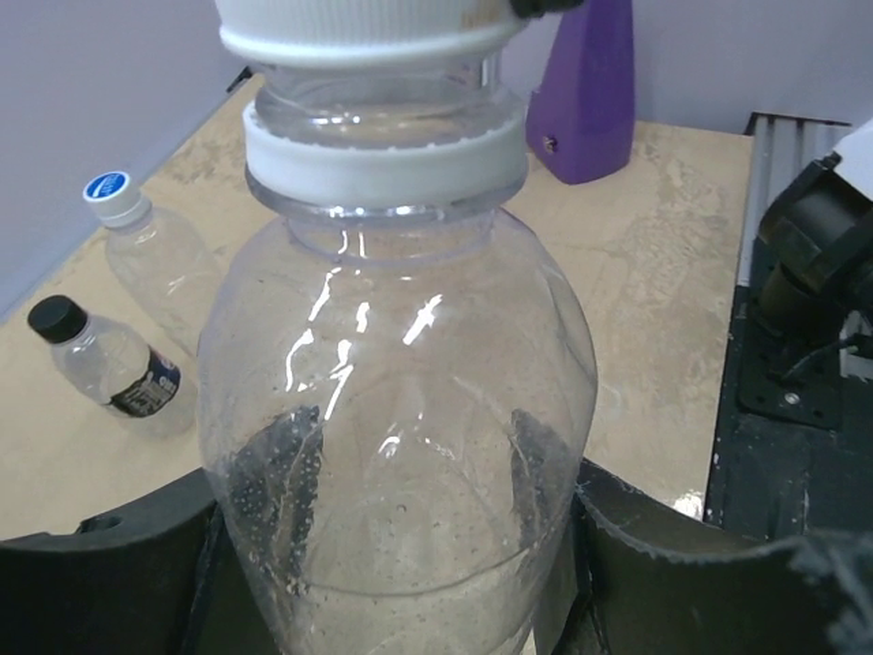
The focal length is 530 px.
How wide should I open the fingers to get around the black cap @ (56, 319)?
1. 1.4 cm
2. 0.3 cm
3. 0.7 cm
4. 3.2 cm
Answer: 4. 3.2 cm
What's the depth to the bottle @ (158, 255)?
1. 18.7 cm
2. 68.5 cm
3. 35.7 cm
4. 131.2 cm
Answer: 3. 35.7 cm
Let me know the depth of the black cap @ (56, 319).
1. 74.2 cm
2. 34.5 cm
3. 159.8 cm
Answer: 2. 34.5 cm
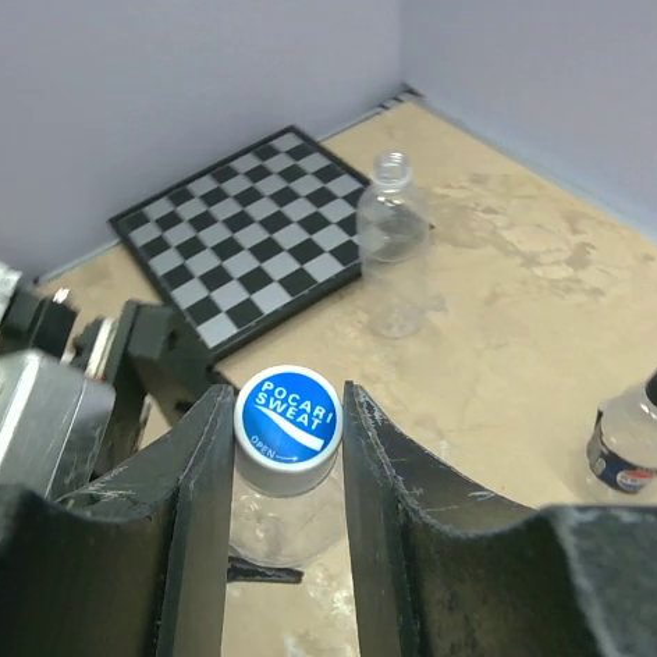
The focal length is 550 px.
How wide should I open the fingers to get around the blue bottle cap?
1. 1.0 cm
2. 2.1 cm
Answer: 2. 2.1 cm
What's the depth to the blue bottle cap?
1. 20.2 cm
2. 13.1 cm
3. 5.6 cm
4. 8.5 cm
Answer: 2. 13.1 cm
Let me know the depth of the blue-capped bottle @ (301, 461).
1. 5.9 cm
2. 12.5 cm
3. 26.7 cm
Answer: 2. 12.5 cm
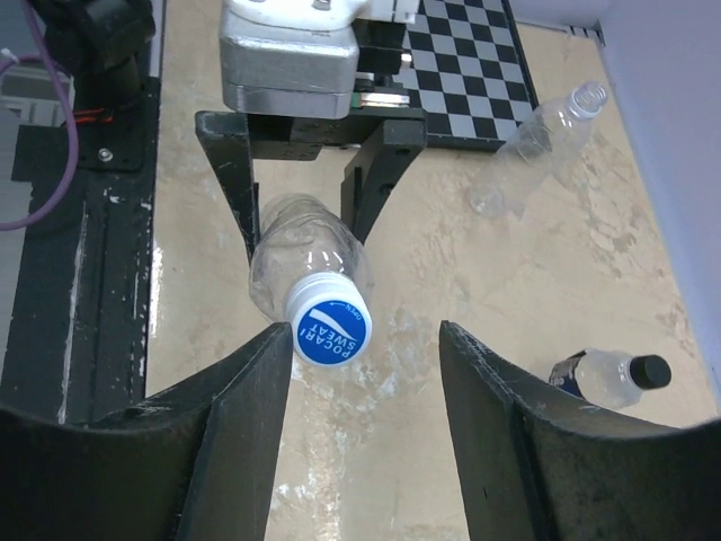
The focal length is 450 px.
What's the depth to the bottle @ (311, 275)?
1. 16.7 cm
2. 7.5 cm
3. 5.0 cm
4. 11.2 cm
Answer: 1. 16.7 cm
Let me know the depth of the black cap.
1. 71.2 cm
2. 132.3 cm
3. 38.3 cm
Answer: 3. 38.3 cm
